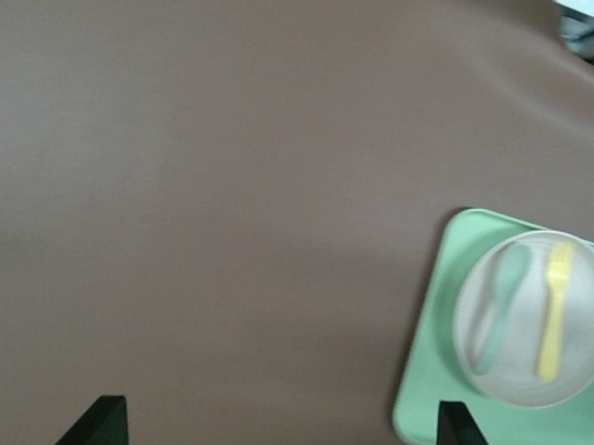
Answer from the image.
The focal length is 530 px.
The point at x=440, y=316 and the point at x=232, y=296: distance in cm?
around 22.4 centimeters

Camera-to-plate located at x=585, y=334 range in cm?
around 58.0 centimeters

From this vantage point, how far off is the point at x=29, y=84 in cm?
around 49.5 centimeters

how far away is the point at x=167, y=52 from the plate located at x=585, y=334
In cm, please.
around 54.2 centimeters

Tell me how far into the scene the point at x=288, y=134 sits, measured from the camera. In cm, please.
around 53.4 centimeters

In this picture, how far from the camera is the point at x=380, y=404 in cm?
around 56.3 centimeters

